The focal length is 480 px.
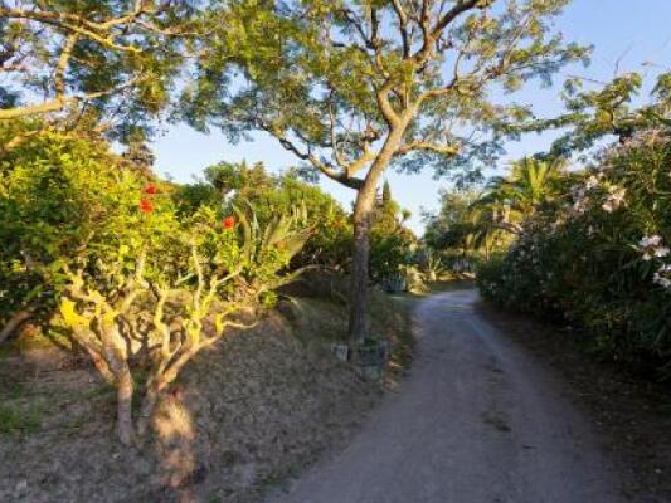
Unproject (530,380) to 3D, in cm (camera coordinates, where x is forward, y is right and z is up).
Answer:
(939, 381, -252)

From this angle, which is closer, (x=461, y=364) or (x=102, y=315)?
(x=102, y=315)

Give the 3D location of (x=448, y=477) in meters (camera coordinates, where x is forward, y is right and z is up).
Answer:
(5.41, 1.28, -2.55)

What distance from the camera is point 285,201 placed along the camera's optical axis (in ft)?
46.6

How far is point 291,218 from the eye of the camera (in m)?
10.00

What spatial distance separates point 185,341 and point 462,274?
107ft

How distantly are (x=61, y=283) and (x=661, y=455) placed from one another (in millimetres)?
7347

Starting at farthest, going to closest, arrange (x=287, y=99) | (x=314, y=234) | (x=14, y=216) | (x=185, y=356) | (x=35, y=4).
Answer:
(x=314, y=234), (x=287, y=99), (x=35, y=4), (x=185, y=356), (x=14, y=216)

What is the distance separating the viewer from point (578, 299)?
29.1 ft

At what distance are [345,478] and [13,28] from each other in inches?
376

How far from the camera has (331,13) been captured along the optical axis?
9.12 m

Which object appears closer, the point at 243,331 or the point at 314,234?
the point at 243,331

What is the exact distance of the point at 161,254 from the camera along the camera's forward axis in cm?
595

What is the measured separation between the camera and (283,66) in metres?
9.36

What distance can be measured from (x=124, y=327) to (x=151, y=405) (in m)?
2.13

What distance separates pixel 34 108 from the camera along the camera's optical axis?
28.1 ft

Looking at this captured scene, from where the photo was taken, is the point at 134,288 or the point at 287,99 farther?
the point at 287,99

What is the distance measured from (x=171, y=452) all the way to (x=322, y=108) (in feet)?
25.8

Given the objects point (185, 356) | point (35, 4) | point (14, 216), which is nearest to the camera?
point (14, 216)

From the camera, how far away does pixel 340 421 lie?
6.84 m

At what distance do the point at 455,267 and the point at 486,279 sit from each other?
17.6m

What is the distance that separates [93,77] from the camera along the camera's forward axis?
10.1m

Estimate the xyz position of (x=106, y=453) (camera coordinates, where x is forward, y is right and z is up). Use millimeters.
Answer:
(4426, -2129, -1877)
